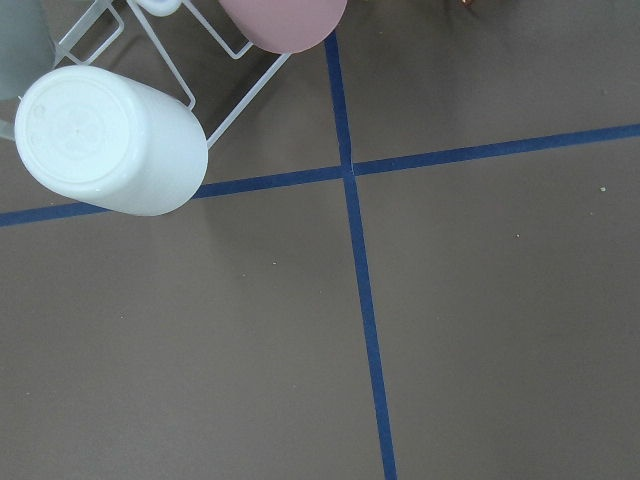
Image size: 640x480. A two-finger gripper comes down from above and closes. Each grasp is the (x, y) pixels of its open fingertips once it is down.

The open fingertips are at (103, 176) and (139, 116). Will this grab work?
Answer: No

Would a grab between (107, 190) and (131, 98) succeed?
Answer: No

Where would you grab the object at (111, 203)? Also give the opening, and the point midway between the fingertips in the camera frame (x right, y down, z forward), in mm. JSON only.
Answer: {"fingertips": [[94, 223], [145, 64]], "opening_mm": 85, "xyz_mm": [-103, -50, 238]}

